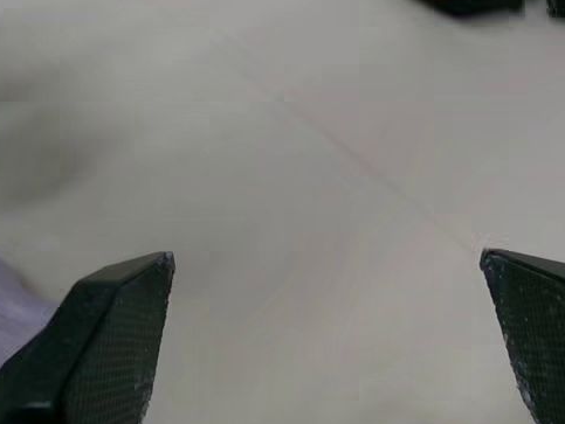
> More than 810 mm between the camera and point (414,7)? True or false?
False
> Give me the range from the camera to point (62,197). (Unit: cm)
25.9 cm or so.
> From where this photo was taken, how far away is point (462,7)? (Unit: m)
The camera is 0.343 m from point (462,7).
